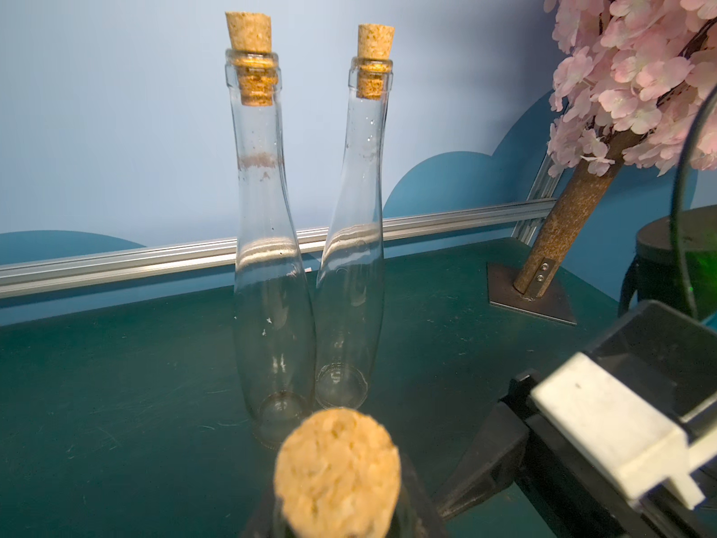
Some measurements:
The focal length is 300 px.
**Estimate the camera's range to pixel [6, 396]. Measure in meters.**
0.309 m

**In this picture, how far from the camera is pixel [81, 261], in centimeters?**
38.8 cm

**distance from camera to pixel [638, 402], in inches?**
3.8 in

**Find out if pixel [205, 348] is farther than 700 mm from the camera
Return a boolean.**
false

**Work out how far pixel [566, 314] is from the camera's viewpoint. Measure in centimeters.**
55.6 cm

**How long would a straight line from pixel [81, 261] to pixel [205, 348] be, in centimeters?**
20.2 cm

